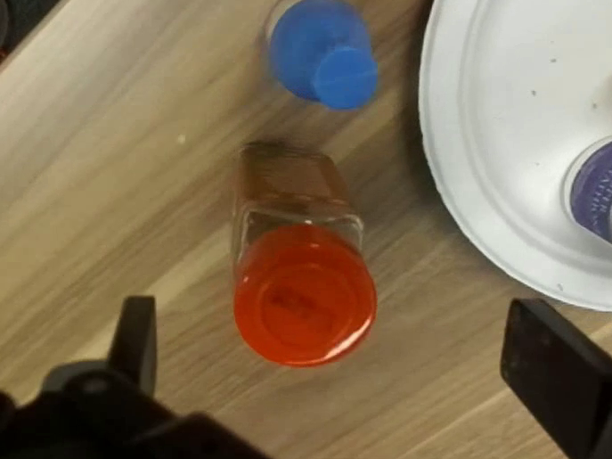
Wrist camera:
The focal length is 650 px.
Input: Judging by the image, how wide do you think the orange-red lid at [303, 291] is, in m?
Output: 0.043 m
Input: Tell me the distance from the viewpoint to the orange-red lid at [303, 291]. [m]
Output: 0.197 m
